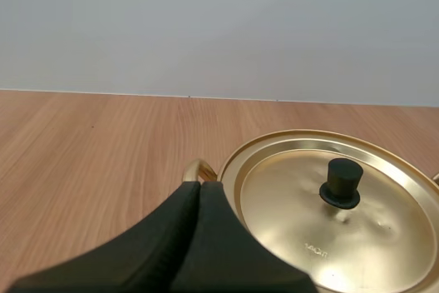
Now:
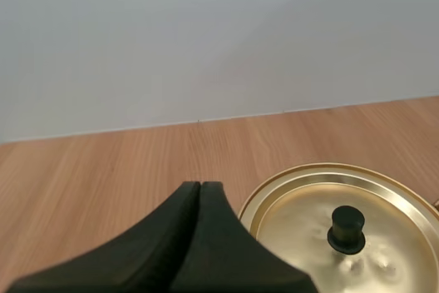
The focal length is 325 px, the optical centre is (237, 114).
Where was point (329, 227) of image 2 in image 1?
[322, 183]
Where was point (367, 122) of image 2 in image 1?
[360, 120]
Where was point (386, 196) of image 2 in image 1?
[380, 166]
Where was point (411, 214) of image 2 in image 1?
[408, 185]
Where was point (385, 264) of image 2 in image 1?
[380, 222]
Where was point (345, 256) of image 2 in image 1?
[338, 210]
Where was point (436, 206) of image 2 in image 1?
[435, 179]
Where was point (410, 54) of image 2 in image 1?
[409, 59]
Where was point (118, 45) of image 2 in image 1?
[119, 0]
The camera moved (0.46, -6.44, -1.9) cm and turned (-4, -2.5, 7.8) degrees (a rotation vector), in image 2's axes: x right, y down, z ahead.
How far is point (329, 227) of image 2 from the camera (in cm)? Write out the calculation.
Match in image 1: (322, 183)
Lens distortion: small
Corrected for the turn = (322, 183) rotated by (4, 2.5, -7.8) degrees = (343, 147)
Disparity in y = 147 - 227 = -80 px
Pixels from centre = 147 - 114 = 33 px
Depth = (focal length * move down - pixels from centre * move ahead) / disparity = (325 * (-6.44) - 33 * (-1.9)) / (-80) = (-2093 - (-62.7)) / (-80) = -2030.3 / (-80) = 25.4 cm
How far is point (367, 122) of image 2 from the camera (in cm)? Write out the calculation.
Match in image 1: (360, 120)
Lens distortion: small
Corrected for the turn = (360, 120) rotated by (4, 2.5, -7.8) degrees = (375, 79)
Disparity in y = 79 - 122 = -43 px
Pixels from centre = 79 - 114 = -35 px
Depth = (focal length * move down - pixels from centre * move ahead) / disparity = (325 * (-6.44) - (-35) * (-1.9)) / (-43) = (-2093 - 66.5) / (-43) = -2159.5 / (-43) = 50.2 cm
